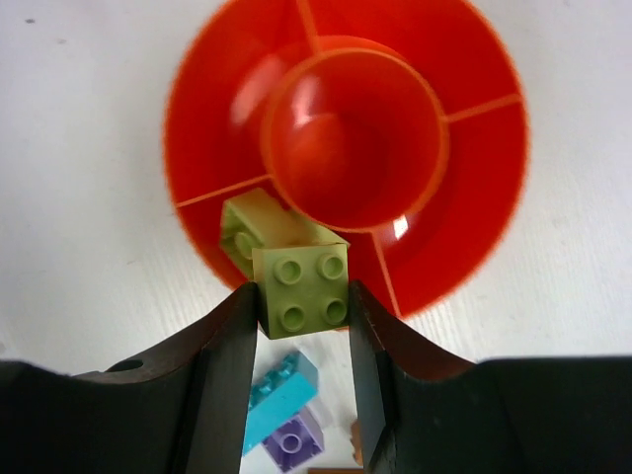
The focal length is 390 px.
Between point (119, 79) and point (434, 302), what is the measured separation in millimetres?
227

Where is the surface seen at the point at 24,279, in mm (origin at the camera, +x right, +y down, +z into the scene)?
(-193, 26, 253)

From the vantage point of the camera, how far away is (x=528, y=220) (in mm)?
256

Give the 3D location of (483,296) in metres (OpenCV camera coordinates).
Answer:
(0.111, 0.038, 0.261)

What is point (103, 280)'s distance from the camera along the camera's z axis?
0.25 m

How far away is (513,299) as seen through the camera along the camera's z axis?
0.858 feet

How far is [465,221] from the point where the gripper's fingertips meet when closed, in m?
0.09

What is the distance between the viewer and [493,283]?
0.853 ft

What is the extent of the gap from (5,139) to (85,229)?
73 millimetres

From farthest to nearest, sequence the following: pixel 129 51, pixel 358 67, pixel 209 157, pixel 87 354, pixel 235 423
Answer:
pixel 87 354, pixel 129 51, pixel 209 157, pixel 358 67, pixel 235 423

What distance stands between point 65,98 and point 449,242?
24.4cm

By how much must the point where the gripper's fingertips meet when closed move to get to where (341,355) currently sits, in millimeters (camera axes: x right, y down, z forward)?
(21, 59, 114)

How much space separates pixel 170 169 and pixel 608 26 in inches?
10.91

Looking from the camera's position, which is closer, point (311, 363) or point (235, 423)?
point (235, 423)

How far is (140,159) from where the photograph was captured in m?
0.25

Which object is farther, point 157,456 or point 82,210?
point 82,210

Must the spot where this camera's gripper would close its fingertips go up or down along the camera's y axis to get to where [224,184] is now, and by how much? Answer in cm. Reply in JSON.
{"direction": "up", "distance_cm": 4.7}

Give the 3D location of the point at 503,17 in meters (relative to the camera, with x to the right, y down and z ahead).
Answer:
(0.115, -0.139, 0.240)

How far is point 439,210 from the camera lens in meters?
0.21

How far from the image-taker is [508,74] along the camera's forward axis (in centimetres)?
15.4

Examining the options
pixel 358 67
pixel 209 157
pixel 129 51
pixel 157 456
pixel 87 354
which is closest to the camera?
pixel 157 456

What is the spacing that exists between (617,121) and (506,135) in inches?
5.71

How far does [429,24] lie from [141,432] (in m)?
0.18

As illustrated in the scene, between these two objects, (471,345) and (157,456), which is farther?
(471,345)

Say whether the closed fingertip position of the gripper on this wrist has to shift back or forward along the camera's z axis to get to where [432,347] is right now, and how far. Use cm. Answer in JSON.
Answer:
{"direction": "back", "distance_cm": 6.5}

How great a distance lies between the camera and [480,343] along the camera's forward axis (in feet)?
0.87

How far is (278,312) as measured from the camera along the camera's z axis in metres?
0.14
